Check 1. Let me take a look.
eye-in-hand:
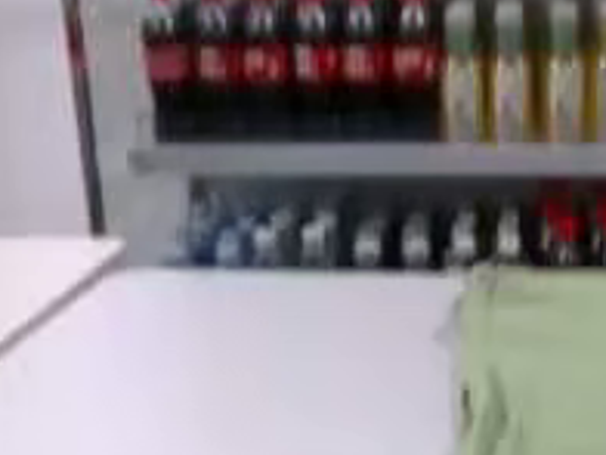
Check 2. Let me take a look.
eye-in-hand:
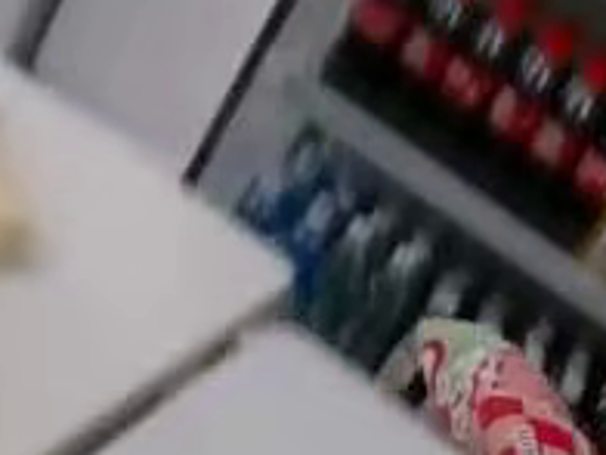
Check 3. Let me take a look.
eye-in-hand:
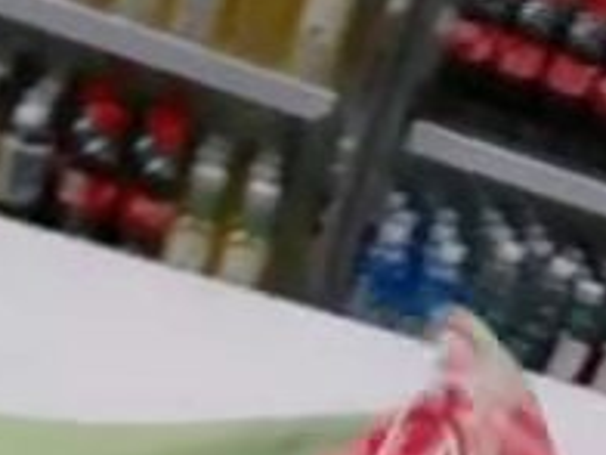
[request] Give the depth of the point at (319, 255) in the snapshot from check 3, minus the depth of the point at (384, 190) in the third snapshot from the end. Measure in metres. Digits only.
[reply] -0.49
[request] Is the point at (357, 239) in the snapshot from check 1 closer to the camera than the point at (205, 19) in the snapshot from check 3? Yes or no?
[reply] No.
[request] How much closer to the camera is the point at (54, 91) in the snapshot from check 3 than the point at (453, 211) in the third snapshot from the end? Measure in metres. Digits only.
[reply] 0.27
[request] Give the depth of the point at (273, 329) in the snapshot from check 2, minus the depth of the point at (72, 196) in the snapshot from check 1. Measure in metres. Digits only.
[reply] -1.78
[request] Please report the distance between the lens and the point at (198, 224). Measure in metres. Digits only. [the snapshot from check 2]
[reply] 0.67
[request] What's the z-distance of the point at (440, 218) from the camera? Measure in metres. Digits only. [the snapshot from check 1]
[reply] 1.65
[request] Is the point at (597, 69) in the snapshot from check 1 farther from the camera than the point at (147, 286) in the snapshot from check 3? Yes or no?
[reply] Yes.
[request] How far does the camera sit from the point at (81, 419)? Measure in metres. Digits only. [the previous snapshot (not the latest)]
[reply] 0.45
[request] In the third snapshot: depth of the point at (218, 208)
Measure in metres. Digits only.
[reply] 1.35
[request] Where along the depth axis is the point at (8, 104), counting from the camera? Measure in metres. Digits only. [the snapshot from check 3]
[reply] 1.36
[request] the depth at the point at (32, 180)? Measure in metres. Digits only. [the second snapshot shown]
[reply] 0.61
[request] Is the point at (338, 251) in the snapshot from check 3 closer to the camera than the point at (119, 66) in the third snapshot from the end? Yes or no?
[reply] Yes.
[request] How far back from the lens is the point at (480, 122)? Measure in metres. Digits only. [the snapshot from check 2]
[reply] 1.35
